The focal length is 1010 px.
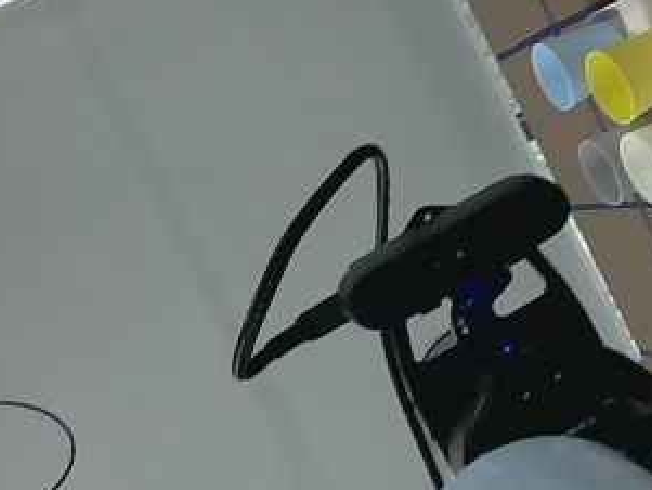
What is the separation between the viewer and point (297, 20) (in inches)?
95.85

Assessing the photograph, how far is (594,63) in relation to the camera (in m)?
0.941

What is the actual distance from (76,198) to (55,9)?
0.436 meters

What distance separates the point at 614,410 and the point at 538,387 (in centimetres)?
3.7

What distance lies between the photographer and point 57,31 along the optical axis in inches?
93.38

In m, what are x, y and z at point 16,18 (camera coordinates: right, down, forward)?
(-0.702, -0.517, 2.357)

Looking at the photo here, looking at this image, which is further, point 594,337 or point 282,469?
point 282,469

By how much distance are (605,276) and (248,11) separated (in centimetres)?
129.6

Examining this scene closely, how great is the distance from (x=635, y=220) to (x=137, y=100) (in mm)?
1467

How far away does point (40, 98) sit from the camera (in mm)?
2382

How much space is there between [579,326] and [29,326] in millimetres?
2241

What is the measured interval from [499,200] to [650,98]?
648 mm

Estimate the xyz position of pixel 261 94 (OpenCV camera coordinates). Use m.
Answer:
(-0.155, -0.363, 2.440)

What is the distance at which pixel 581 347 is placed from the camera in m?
0.325

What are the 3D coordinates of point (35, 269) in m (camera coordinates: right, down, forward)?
(-0.667, 0.056, 2.418)

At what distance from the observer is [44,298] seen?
2.427 m

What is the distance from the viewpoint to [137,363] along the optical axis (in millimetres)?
2466

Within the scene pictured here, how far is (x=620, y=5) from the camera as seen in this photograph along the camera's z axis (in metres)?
0.996

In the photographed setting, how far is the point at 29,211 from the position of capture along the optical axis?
2.403m
